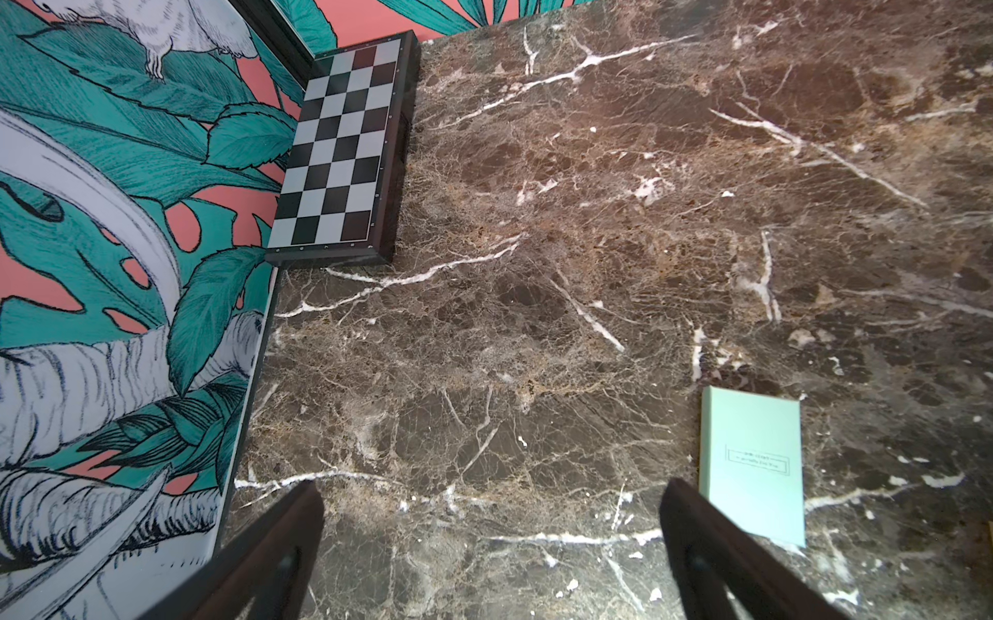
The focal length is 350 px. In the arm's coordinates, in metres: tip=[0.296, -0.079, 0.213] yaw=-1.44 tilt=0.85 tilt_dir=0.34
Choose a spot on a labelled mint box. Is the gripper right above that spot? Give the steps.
Labelled mint box: pixel (752, 467)
Where the gripper would land: (546, 459)
Gap right in the image: about 0.132 m
Gap up in the image: about -0.002 m
Image right, in the arm's axes = (cos(yaw), sin(yaw)) = (cos(-1.44), sin(-1.44)) = (0.130, -0.991)
Image up, in the arm's axes = (-sin(yaw), cos(yaw)) = (0.991, 0.130)
Move = gap right * image right + gap up * image up = 0.132 * (0.130, -0.991) + (-0.002) * (0.991, 0.130) = (0.015, -0.131) m
New position = tip + move = (0.296, -0.079) + (0.015, -0.131) = (0.311, -0.210) m
Distance to move = sqrt(0.015^2 + (-0.131)^2) = 0.132 m
Lined up (within 0.02 m)? 0.132 >= 0.02, so no
